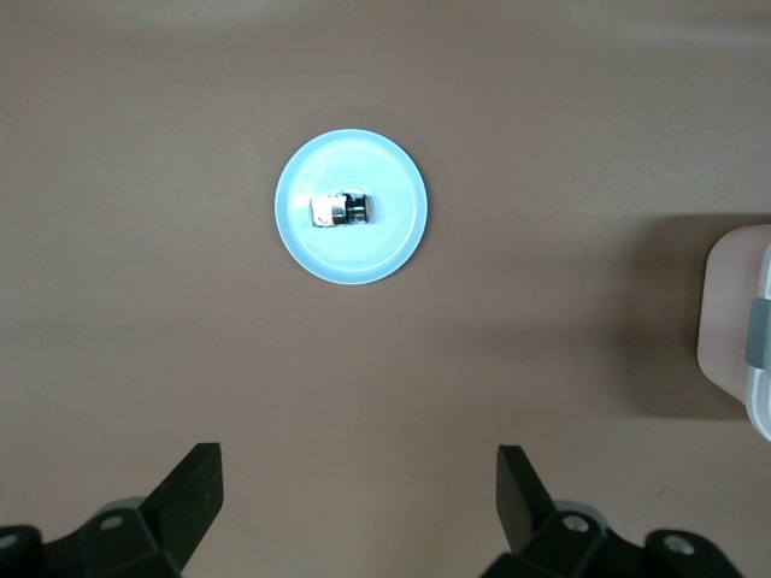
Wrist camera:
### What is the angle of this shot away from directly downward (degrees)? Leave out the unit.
9

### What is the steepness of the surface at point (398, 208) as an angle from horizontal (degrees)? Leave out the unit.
4

